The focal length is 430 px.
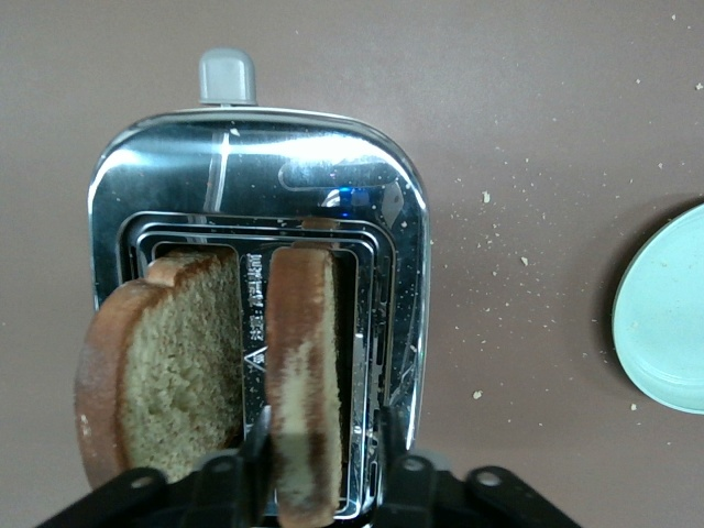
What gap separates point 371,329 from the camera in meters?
0.190

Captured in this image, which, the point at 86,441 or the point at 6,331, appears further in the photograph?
the point at 6,331

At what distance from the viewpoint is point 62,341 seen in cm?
39.1

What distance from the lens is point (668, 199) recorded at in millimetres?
352

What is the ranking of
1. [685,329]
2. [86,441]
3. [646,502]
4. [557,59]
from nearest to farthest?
1. [86,441]
2. [557,59]
3. [685,329]
4. [646,502]

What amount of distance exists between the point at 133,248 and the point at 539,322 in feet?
1.095

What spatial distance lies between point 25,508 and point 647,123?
69.0 centimetres

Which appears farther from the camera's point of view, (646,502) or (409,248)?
(646,502)

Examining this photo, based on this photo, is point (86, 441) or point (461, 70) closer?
point (86, 441)

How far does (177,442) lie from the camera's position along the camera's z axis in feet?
0.583

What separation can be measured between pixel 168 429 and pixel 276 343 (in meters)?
0.072

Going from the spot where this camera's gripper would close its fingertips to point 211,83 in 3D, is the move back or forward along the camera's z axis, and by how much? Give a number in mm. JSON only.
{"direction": "forward", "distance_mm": 41}

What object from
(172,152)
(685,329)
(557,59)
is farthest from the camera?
(685,329)

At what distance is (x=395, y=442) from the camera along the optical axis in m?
0.131

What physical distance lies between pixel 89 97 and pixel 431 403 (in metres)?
0.394

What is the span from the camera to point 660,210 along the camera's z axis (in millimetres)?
354

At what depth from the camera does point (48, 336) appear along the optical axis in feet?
1.279

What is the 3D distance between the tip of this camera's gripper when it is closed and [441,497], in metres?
0.065

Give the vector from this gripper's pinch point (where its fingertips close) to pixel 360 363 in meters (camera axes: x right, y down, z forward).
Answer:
(0.012, -0.019, 0.030)

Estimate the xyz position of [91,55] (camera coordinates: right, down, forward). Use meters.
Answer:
(-0.204, -0.165, 0.326)

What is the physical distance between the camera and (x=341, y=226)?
0.581ft

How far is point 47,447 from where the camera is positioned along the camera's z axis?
0.421 metres

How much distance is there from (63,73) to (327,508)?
370 millimetres

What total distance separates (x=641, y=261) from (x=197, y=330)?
1.175 feet

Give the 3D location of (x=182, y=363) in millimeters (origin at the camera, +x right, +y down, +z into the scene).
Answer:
(-72, 39, 176)

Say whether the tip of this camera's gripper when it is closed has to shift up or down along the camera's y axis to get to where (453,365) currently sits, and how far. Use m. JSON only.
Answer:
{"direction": "down", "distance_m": 0.028}

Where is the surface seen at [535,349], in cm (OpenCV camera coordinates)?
(16.5, 7.4, 38.9)
